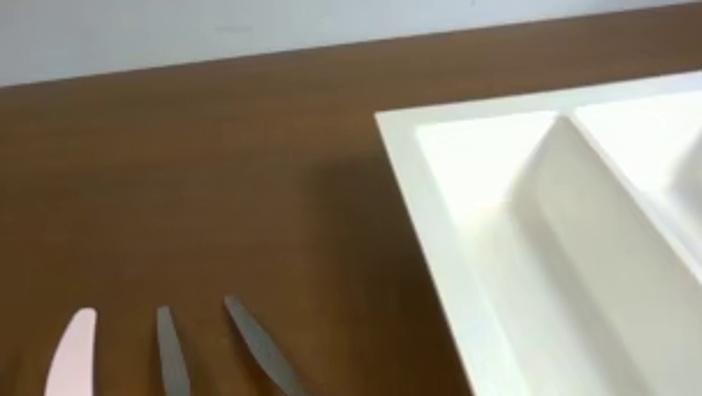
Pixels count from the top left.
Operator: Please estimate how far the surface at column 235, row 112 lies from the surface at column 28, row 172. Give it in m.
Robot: 0.149
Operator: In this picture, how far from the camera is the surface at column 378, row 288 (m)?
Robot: 0.370
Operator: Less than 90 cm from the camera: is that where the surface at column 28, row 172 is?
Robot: Yes.
